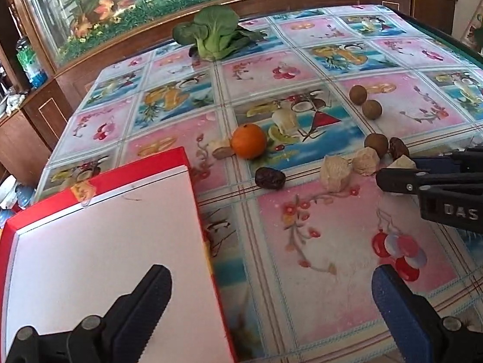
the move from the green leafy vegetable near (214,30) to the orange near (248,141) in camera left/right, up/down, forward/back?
76 millimeters to the right, 234 millimeters down, 151 millimeters back
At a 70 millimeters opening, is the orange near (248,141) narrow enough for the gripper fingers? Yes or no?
Yes
